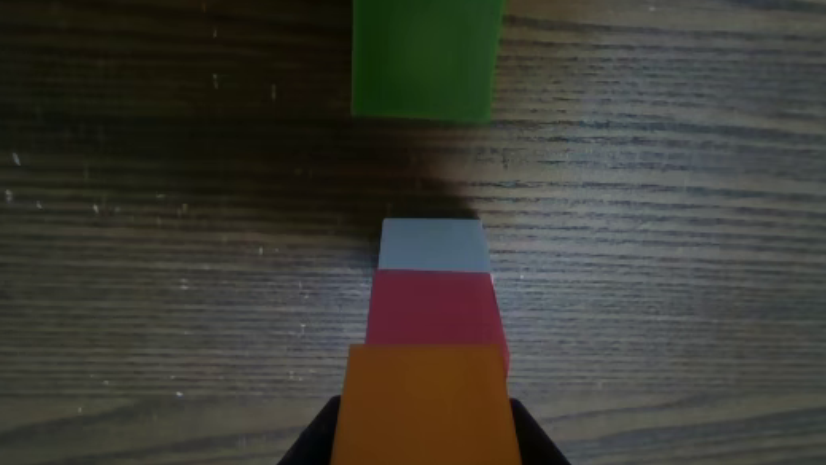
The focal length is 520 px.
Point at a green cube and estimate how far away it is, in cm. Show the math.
Location: (427, 40)
Edge pixels: (352, 36), (498, 46)
Span in pixels = √((498 − 352)² + (46 − 36)²) = 146 px
Physical span ≈ 2.5 cm
Distance from the camera = focal length × physical span / span in pixels = 520 × 2.5 / 146 = 8.9 cm
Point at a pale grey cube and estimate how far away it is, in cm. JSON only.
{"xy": [435, 247], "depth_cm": 12.2}
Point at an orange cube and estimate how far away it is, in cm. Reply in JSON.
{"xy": [419, 446], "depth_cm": 7.1}
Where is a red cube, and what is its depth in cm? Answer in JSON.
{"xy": [432, 314], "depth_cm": 10.1}
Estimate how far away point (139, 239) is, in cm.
13.4
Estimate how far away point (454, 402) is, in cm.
7.8
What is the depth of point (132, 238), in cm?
13.4
